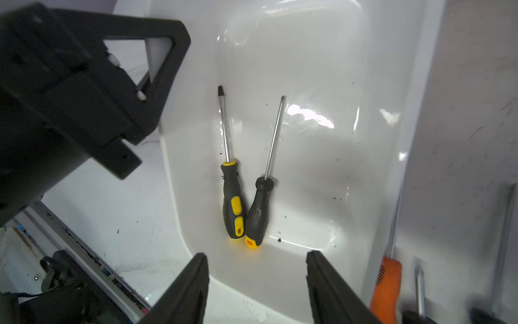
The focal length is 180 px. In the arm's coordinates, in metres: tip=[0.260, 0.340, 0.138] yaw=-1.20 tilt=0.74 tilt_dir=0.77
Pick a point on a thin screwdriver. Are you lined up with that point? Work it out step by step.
Thin screwdriver: at (259, 207)
Going straight down, the gripper lands at: (290, 231)
Gap right in the image ≈ -0.027 m
Gap up in the image ≈ 0.024 m
Image right, in the arm's axes = (cos(yaw), sin(yaw)) = (cos(-1.20), sin(-1.20)) = (0.362, -0.932)
Image up, in the arm's axes = (-sin(yaw), cos(yaw)) = (0.932, 0.362)
Move = gap right * image right + gap up * image up = -0.027 * (0.362, -0.932) + 0.024 * (0.932, 0.362) = (0.013, 0.034) m
Target = tip + move = (0.260, 0.340) + (0.013, 0.034) = (0.273, 0.374) m
Length of the move = sqrt(0.013^2 + 0.034^2) = 0.036 m
Lined up (within 0.02 m)? 0.036 >= 0.02, so no
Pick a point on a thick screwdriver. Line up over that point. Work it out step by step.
Thick screwdriver: at (232, 196)
Going straight down, the gripper lands at: (290, 231)
Gap right in the image ≈ -0.056 m
Gap up in the image ≈ 0.033 m
Image right, in the arm's axes = (cos(yaw), sin(yaw)) = (cos(-1.20), sin(-1.20)) = (0.362, -0.932)
Image up, in the arm's axes = (-sin(yaw), cos(yaw)) = (0.932, 0.362)
Move = gap right * image right + gap up * image up = -0.056 * (0.362, -0.932) + 0.033 * (0.932, 0.362) = (0.010, 0.064) m
Target = tip + move = (0.260, 0.340) + (0.010, 0.064) = (0.270, 0.404) m
Length of the move = sqrt(0.010^2 + 0.064^2) = 0.065 m
Lined up already (within 0.02 m)? 0.065 >= 0.02, so no
